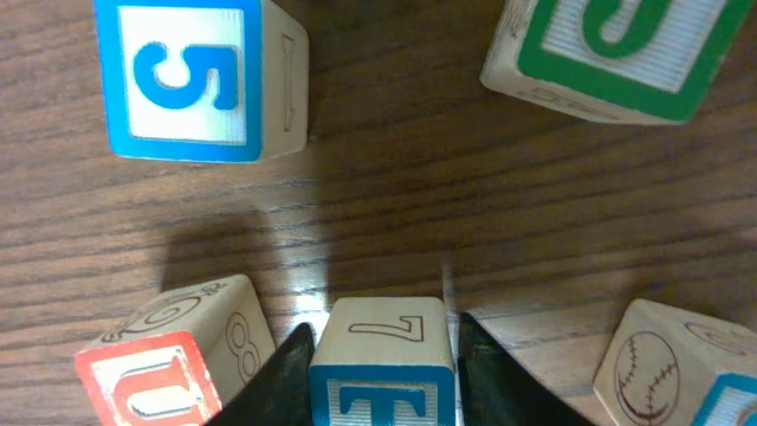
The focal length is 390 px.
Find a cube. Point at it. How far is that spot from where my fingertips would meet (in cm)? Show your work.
Where the fingertips would meet: pixel (374, 352), depth ≈ 9.5 cm
Cube: pixel (204, 58), depth ≈ 6.7 cm
Forward = object depth - fingertip depth = 6.7 - 9.5 = -2.8 cm
Right of the fingertips ≈ -3.0 cm
Down from the fingertips ≈ -6.2 cm
Total distance = √(forward² + right² + down²) = √((-2.8)² + (-3.0)² + (-6.2)²) = 7.4 cm
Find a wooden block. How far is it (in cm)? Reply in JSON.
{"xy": [677, 376], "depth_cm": 7.8}
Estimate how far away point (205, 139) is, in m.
0.070
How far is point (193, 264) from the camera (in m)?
0.110
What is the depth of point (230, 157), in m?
0.070
